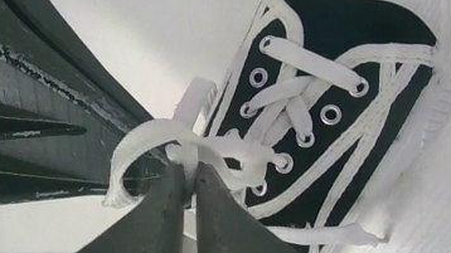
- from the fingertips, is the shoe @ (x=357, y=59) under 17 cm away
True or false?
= True
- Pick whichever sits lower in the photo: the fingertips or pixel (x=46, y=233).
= Pixel (x=46, y=233)
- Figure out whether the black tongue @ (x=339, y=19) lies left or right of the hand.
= right
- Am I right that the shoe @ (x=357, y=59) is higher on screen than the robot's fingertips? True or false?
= True
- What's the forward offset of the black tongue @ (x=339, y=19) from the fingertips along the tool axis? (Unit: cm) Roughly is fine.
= 8
